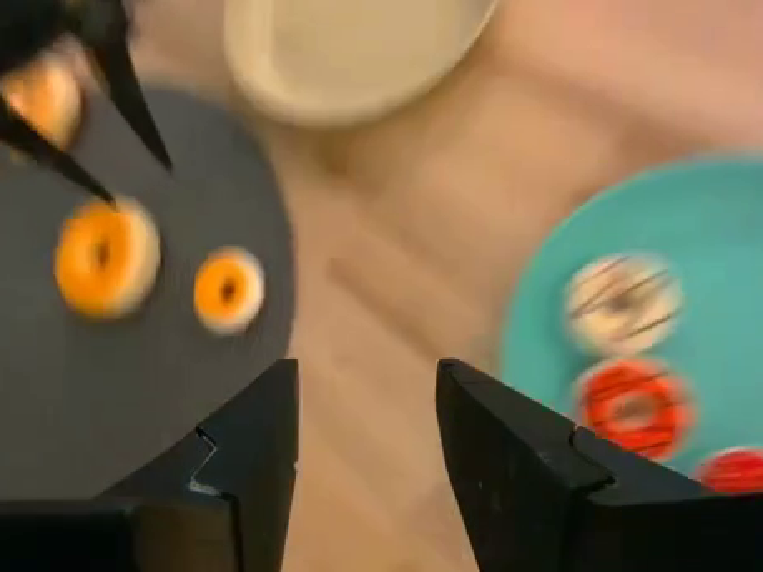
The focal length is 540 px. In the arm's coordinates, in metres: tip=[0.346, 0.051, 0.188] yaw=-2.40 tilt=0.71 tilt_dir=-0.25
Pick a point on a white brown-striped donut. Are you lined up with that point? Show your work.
White brown-striped donut: pixel (624, 300)
Going straight down, the gripper lands at: (506, 405)
Offset right in the image ≈ 0.058 m
Offset up in the image ≈ 0.047 m
Image right, in the arm's axes = (cos(yaw), sin(yaw)) = (cos(-2.40), sin(-2.40)) = (-0.737, -0.675)
Image up, in the arm's axes = (-sin(yaw), cos(yaw)) = (0.675, -0.737)
Move = offset right · image right + offset up · image up = 0.058 · (-0.737, -0.675) + 0.047 · (0.675, -0.737) = (-0.011, -0.074) m
New position = tip + move = (0.346, 0.051) + (-0.011, -0.074) = (0.335, -0.023) m
Distance to move = √((-0.011)² + (-0.074)²) = 0.075 m
Lined up (within 0.02 m)? 0.075 ≥ 0.02, so no
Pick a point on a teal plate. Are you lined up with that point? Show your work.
Teal plate: pixel (762, 218)
Going straight down, the gripper lands at: (506, 405)
Offset right in the image ≈ 0.121 m
Offset up in the image ≈ 0.085 m
Image right, in the arm's axes = (cos(yaw), sin(yaw)) = (cos(-2.40), sin(-2.40)) = (-0.737, -0.675)
Image up, in the arm's axes = (-sin(yaw), cos(yaw)) = (0.675, -0.737)
Move = offset right · image right + offset up · image up = 0.121 · (-0.737, -0.675) + 0.085 · (0.675, -0.737) = (-0.032, -0.144) m
New position = tip + move = (0.346, 0.051) + (-0.032, -0.144) = (0.314, -0.093) m
Distance to move = √((-0.032)² + (-0.144)²) = 0.148 m
Lined up (within 0.02 m)? 0.148 ≥ 0.02, so no
